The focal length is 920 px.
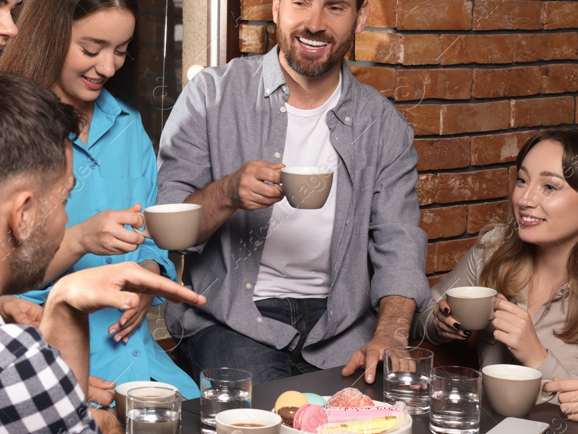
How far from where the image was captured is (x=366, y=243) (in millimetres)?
2795

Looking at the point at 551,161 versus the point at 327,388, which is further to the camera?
the point at 551,161

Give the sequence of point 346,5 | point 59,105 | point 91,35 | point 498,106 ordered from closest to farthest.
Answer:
point 59,105, point 91,35, point 346,5, point 498,106

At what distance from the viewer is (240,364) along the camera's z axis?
2.59m

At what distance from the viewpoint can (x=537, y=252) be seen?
98.5 inches

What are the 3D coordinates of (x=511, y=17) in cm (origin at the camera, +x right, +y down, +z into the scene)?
(80, -72, 332)

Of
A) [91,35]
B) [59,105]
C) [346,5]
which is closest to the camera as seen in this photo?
[59,105]

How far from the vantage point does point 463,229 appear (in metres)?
3.30

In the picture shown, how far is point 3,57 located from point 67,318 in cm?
105

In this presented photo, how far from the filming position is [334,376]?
2.07 metres

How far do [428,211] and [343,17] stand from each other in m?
0.77

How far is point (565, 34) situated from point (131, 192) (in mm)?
1914

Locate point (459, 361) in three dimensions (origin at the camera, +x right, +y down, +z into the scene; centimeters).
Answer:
(48, 41, 260)

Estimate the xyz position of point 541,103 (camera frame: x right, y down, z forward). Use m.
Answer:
(0.96, -0.43, 3.50)

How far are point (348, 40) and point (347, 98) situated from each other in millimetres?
177

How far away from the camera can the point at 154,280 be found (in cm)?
145

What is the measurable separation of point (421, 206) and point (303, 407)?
1.60 m

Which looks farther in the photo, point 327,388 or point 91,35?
point 91,35

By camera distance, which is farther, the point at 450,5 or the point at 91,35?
the point at 450,5

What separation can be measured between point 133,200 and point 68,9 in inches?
21.3

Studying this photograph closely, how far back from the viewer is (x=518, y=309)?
83.5 inches

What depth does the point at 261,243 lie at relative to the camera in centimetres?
272

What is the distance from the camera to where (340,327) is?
2.72 meters
